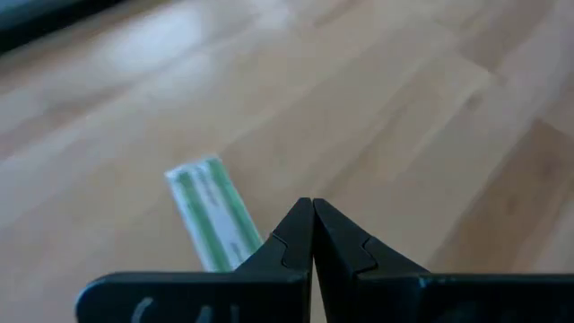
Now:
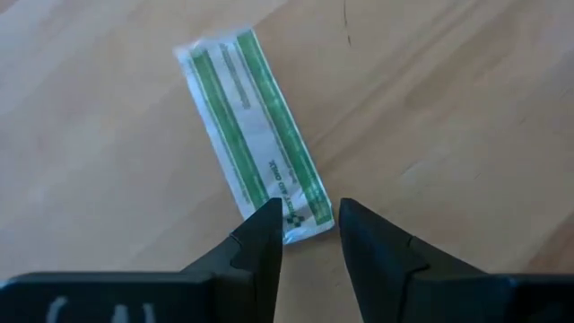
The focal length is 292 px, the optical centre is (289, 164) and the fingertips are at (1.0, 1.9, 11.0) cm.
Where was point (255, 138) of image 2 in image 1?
[221, 226]
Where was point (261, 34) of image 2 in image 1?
[225, 159]
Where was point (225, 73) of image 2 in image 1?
[200, 184]
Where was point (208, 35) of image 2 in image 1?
[187, 161]
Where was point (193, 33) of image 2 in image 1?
[178, 160]
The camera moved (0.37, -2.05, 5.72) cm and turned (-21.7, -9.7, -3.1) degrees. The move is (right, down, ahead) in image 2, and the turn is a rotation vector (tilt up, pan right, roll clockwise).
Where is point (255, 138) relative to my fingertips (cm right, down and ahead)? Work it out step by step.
Same point in image 1: (221, 226)
Lens distortion: small
Without the rotation = (221, 226) rotated by (21.7, 9.7, 3.1) degrees = (272, 111)
Shift in y = 111 - 138 = -27 px
Pixels from centre = 111 - 164 = -53 px
Depth = (focal length * move down - pixels from centre * move ahead) / shift = (292 * (-2.05) - (-53) * 5.72) / (-27) = (-598.6 - (-303.16)) / (-27) = -295.44 / (-27) = 10.9 cm
Right of the camera = (x - centre x) * depth / focal length = (255 - 289) * 10.9 / 292 = -1.3 cm
Down from the camera = (y - centre y) * depth / focal length = (138 - 164) * 10.9 / 292 = -1.0 cm
Offset = (right, down, depth) - fingertips = (-1.3, -1.0, 10.9) - (1.0, 1.9, 11.0) = (-2.3, -2.9, -0.1) cm
Between the fingers? no
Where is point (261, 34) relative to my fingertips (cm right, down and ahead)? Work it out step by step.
Same point in image 1: (225, 159)
Lens distortion: small, but there's too little parallax to triangulate reliably
Estimated depth: about 12.3 cm
Right of the camera = (x - centre x) * depth / focal length = (261 - 289) * 12.3 / 292 = -1.2 cm
Down from the camera = (y - centre y) * depth / focal length = (34 - 164) * 12.3 / 292 = -5.5 cm
Offset = (right, down, depth) - fingertips = (-1.2, -5.5, 12.3) - (1.0, 1.9, 11.0) = (-2.2, -7.4, 1.3) cm
Between the fingers? no
